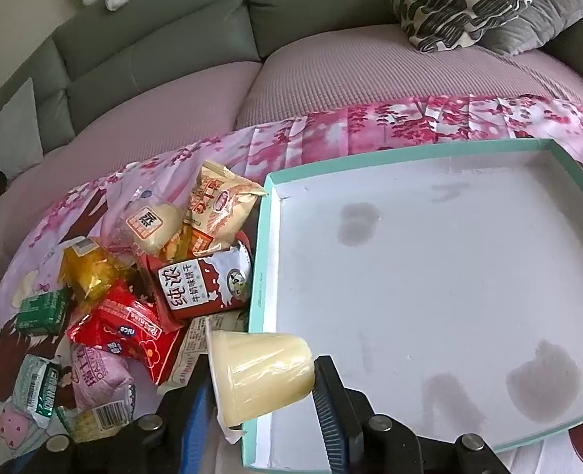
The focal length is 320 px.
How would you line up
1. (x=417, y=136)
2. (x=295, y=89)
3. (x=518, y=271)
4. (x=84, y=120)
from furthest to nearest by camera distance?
(x=84, y=120)
(x=295, y=89)
(x=417, y=136)
(x=518, y=271)

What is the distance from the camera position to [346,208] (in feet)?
0.864

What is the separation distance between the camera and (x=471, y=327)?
16.7cm

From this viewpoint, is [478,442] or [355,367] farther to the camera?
[355,367]

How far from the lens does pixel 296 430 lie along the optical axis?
15.5 cm

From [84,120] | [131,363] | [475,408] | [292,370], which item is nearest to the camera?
[292,370]

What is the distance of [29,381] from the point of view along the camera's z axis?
0.639ft

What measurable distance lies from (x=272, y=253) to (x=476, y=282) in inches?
6.00

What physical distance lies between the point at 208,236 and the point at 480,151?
24.9 cm

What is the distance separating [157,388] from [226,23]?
3.338 ft

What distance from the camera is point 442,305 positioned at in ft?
0.601

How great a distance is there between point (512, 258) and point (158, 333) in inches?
10.31

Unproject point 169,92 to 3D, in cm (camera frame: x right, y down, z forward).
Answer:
(-31.8, -40.7, 75.9)

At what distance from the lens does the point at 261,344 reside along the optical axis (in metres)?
0.111

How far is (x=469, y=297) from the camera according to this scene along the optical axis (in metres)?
0.180

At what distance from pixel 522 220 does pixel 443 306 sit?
11.2cm

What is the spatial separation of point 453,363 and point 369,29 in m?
0.819

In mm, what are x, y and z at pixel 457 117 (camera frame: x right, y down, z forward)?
(203, -151, 329)

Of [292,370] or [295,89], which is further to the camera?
[295,89]

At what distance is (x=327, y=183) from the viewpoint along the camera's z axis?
277 millimetres

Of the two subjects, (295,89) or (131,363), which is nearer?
(131,363)

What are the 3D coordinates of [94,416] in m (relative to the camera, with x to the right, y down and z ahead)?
(-0.130, 0.116, 0.156)

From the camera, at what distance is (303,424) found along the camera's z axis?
0.156 meters
